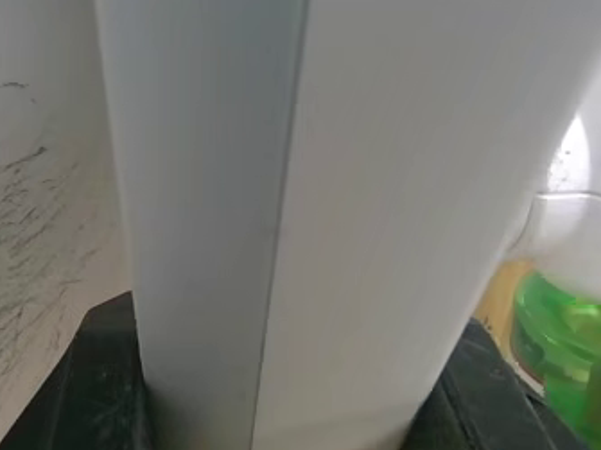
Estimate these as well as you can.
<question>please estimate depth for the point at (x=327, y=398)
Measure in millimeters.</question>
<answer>Around 64 millimeters.</answer>
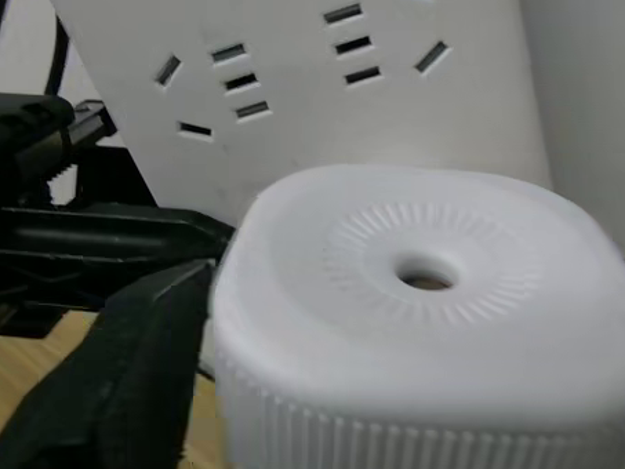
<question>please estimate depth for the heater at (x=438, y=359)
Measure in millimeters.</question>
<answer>Around 61 millimeters.</answer>
